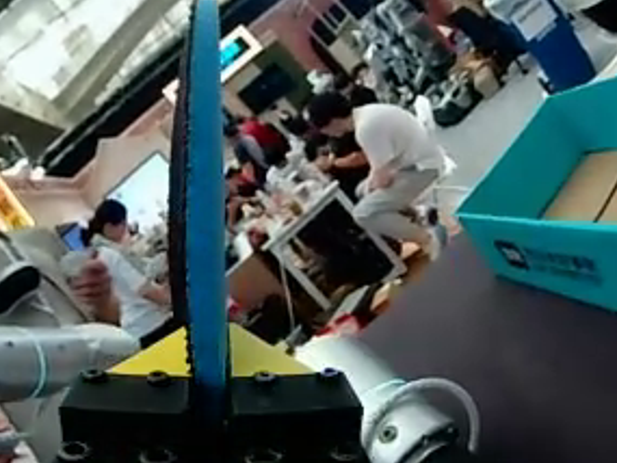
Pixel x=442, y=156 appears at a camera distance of 236.2 centimetres.
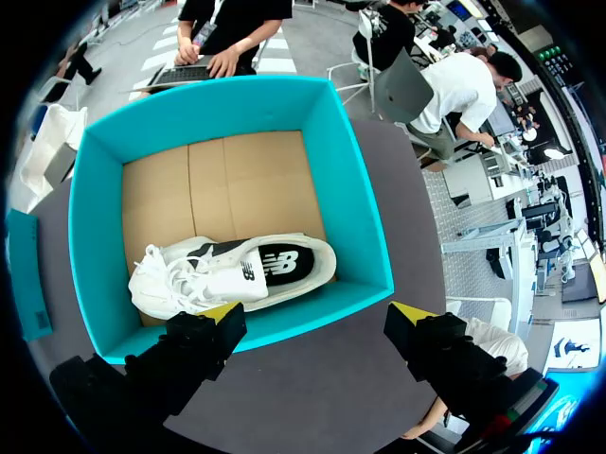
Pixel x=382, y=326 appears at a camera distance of 36.0 centimetres.
